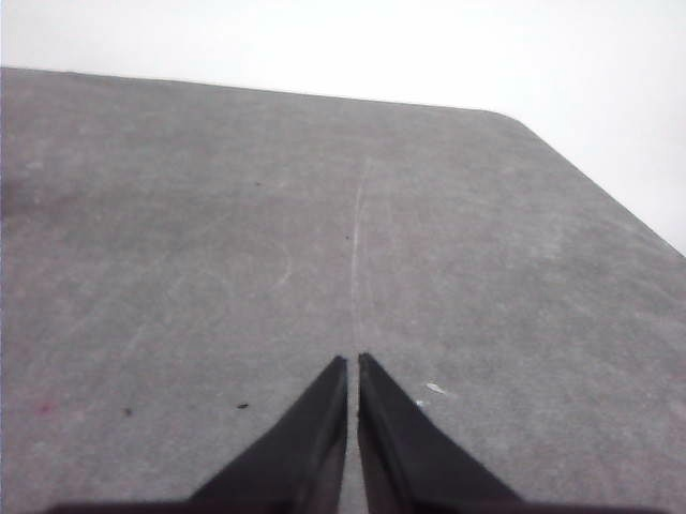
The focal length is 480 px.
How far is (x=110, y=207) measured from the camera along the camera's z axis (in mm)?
375

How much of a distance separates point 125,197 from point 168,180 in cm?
4.3

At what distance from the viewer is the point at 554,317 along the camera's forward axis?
33.5cm

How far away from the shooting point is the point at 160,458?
0.701 feet

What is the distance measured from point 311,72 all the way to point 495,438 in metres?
0.548

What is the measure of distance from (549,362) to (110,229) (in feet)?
1.018

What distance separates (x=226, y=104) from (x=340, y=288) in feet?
1.233

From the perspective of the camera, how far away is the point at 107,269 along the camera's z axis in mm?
314

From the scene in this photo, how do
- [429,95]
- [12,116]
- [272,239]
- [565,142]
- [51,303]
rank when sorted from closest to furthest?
[51,303], [272,239], [12,116], [429,95], [565,142]

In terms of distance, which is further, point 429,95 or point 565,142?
point 565,142

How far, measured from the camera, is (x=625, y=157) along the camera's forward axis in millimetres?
743

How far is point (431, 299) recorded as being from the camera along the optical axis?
334mm

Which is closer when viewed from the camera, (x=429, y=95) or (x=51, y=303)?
(x=51, y=303)

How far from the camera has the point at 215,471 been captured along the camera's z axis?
21.2cm

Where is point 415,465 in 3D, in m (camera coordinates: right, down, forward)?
(0.010, 0.033, 0.076)

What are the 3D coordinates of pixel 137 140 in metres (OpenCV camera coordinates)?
(-0.212, -0.114, 0.482)

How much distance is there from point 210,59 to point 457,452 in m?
0.662

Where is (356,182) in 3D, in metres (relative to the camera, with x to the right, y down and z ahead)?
(0.004, -0.071, 0.469)

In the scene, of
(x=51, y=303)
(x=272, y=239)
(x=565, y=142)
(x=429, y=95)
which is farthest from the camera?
(x=565, y=142)

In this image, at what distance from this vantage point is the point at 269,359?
269 millimetres

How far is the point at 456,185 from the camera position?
19.40 inches

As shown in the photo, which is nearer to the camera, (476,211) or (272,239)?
(272,239)

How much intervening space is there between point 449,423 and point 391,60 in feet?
1.755
